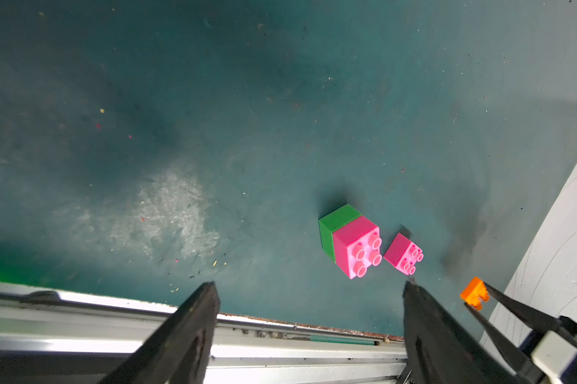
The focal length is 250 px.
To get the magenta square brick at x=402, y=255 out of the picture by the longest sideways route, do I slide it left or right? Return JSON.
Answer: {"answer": "left"}
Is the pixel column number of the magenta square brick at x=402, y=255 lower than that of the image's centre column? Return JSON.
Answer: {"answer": "no"}
